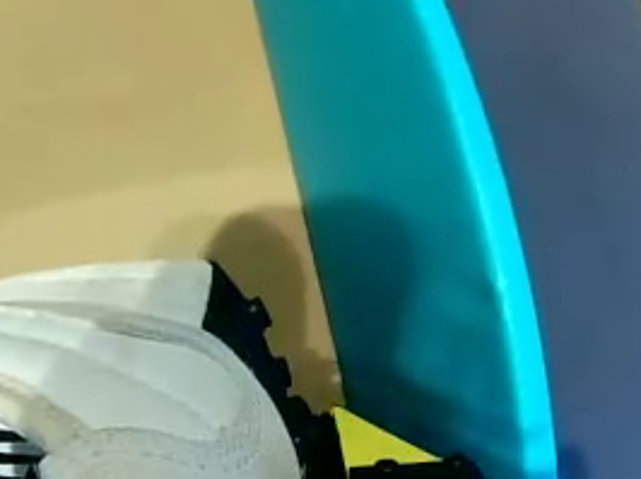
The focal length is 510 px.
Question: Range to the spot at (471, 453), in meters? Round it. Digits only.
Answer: 0.12

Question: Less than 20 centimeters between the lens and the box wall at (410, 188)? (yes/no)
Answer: Yes

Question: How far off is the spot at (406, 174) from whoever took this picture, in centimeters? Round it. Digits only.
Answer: 13

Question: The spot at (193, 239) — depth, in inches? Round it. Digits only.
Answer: 9

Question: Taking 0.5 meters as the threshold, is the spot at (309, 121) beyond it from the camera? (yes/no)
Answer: No

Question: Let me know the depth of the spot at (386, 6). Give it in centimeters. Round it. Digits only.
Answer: 11

